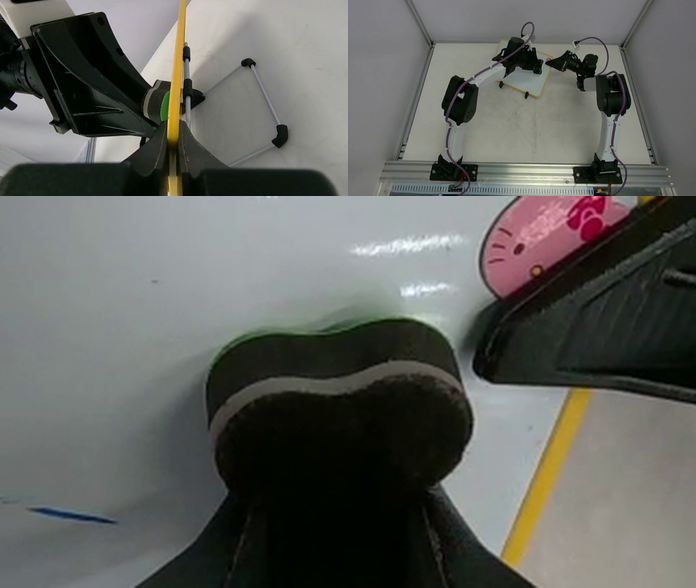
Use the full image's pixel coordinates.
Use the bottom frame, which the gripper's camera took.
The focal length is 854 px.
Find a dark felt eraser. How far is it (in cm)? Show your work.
Pixel: (337, 402)
Edges: (210, 429), (467, 397)
Apparent span = √((467 - 210)² + (429 - 397)²) = 259 px
Real span ≈ 3.7 cm
Depth = focal length · real span / apparent span = 854 · 3.7 / 259 = 12.2 cm
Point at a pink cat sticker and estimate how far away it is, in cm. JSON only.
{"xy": [541, 229], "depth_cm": 13.8}
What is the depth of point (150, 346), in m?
0.126
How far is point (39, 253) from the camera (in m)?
0.113
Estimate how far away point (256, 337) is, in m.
0.128
